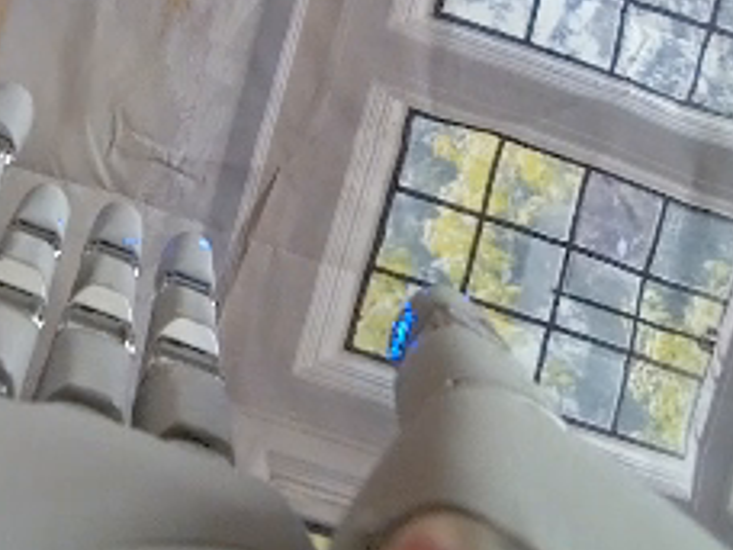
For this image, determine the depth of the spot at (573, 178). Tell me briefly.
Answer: Around 0.587 m.
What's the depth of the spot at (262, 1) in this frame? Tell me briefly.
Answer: Close to 0.508 m.
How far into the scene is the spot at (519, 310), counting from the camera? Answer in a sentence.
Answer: It's 0.571 m away.
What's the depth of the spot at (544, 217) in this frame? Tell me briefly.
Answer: Looks like 0.578 m.
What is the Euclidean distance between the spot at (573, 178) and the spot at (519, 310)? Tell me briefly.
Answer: Roughly 0.096 m in a straight line.
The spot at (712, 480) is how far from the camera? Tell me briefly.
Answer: Roughly 0.644 m from the viewpoint.
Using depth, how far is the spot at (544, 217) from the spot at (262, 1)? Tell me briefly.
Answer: Best guess: 0.246 m.
